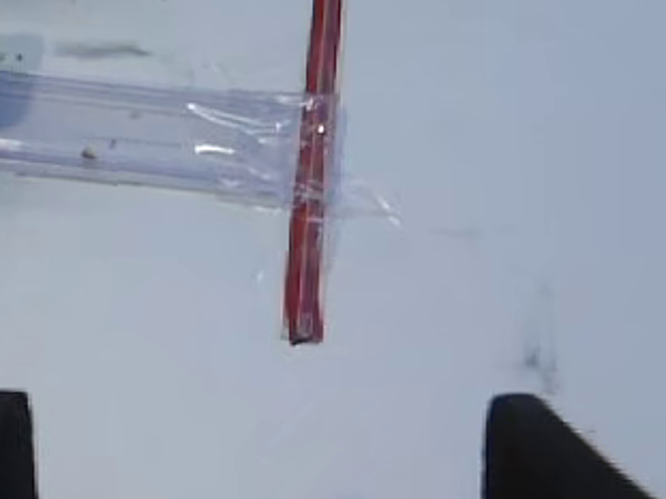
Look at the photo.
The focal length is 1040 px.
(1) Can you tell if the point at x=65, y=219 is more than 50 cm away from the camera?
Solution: No.
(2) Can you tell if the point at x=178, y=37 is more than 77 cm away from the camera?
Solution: No.
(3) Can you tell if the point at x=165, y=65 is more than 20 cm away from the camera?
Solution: Yes.
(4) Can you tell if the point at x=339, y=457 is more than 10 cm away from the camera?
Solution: Yes.
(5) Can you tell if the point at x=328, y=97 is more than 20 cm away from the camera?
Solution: Yes.
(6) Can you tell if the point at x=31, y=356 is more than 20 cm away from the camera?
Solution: Yes.
